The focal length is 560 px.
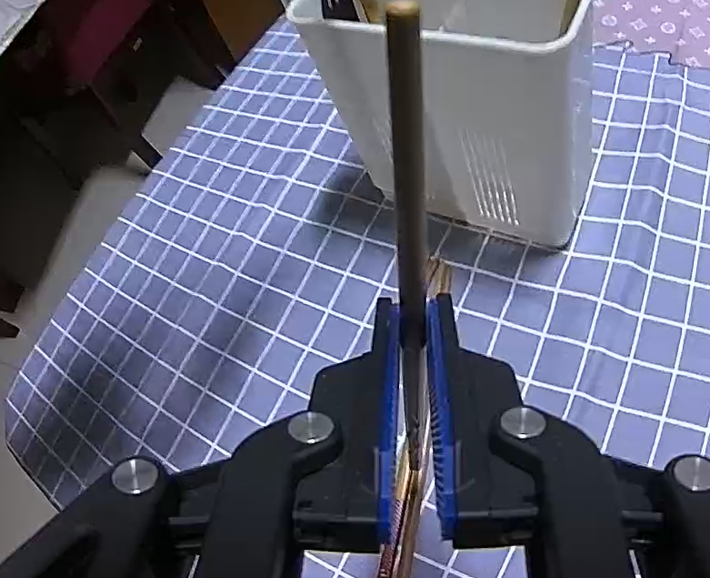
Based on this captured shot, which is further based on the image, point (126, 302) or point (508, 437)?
point (126, 302)

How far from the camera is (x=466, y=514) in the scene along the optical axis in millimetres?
73

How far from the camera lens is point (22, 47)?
1211 mm

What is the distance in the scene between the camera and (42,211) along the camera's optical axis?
5.638ft

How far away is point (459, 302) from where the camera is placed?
12.86 inches

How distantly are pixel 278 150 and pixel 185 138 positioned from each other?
0.111 meters

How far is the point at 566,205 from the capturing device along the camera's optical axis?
281 millimetres

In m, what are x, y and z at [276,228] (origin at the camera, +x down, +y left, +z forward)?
(-0.043, 0.057, 0.401)

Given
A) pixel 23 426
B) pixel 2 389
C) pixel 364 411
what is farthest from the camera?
pixel 2 389

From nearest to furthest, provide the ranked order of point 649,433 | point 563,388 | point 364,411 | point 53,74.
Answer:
point 364,411, point 649,433, point 563,388, point 53,74

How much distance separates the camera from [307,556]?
0.934 ft

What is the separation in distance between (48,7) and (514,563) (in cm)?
138.2

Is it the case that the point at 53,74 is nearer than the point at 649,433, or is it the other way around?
the point at 649,433

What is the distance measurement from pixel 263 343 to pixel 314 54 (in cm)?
18.4

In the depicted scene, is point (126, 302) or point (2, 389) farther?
point (2, 389)

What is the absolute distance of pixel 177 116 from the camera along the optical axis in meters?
1.759

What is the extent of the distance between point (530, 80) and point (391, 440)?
6.78 inches

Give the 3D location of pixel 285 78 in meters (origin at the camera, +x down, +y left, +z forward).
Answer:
(-0.191, 0.067, 0.487)

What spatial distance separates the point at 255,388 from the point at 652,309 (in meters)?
0.240

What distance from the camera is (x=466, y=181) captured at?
11.88 inches

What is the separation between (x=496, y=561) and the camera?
253 millimetres

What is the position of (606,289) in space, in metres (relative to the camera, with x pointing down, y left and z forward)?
(0.004, -0.142, 0.296)

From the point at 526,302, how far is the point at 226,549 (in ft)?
0.899
